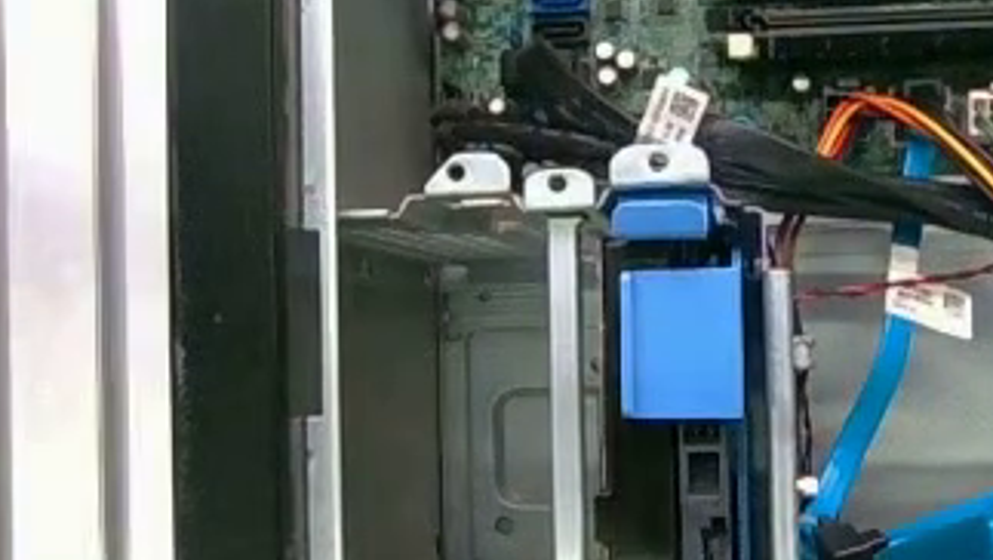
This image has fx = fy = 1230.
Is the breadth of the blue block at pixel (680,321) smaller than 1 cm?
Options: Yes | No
No
